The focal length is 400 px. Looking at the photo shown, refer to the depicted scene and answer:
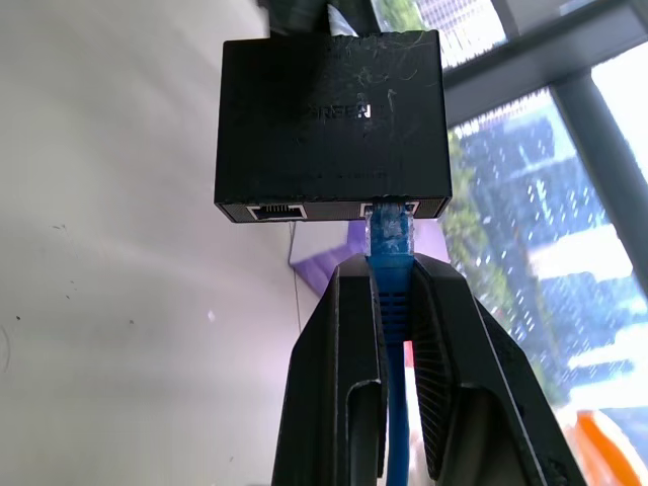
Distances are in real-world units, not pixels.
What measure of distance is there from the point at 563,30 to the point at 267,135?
39.62 inches

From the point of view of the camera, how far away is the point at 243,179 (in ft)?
0.324

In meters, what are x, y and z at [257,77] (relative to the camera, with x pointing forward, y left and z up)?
(0.108, 0.017, 0.045)

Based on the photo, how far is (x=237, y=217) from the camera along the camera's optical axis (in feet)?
0.350

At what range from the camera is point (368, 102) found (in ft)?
0.344

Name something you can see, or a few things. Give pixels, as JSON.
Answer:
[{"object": "blue cable", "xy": [390, 305]}]

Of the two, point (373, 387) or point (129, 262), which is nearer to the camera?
point (373, 387)

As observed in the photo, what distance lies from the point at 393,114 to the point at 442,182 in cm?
2.3

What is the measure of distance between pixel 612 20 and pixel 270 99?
1031 mm

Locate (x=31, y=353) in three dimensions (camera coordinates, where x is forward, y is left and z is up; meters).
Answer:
(0.157, 0.114, -0.044)

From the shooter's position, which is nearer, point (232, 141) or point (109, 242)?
point (232, 141)

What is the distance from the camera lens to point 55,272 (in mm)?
175

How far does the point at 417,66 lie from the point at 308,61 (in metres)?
0.029

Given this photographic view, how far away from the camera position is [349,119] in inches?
4.07

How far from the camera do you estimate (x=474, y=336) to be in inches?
2.55

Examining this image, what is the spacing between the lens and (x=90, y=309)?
18.5cm

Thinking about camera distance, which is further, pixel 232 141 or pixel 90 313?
pixel 90 313

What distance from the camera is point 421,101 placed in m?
0.103
